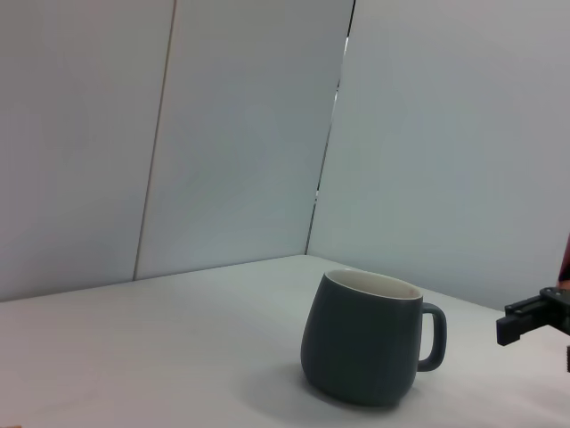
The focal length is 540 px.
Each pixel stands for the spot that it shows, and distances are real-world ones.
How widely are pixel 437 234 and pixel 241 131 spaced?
14.66 inches

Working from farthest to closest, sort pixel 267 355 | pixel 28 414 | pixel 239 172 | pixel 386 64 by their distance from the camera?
pixel 386 64 > pixel 239 172 > pixel 267 355 > pixel 28 414

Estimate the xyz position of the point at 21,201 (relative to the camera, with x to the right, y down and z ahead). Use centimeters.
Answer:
(-23.1, -1.3, 49.2)

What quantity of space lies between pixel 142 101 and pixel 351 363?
1.145ft

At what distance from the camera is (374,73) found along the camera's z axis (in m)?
0.926

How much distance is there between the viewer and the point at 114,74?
53.9cm

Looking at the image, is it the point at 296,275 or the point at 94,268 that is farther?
the point at 296,275

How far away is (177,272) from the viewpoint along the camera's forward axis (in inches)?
27.46

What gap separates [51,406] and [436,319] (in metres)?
0.322

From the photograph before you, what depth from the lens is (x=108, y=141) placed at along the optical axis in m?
0.552

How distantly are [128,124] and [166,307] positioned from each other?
7.67 inches

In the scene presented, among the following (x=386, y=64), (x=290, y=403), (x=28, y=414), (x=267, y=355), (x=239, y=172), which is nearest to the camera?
(x=28, y=414)

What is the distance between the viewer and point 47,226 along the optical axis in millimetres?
520

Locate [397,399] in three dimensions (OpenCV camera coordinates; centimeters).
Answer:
(9.2, 14.2, 42.3)

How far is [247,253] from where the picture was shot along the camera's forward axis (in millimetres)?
821

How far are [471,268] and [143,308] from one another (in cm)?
54.0

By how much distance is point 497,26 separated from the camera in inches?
32.53

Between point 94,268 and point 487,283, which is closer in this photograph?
point 94,268

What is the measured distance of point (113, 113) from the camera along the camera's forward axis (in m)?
0.549

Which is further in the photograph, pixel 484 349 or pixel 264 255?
pixel 264 255

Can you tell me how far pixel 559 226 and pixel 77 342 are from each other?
0.682 metres

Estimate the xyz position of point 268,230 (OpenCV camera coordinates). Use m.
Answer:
(-0.017, 0.023, 0.856)

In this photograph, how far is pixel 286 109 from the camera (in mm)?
816
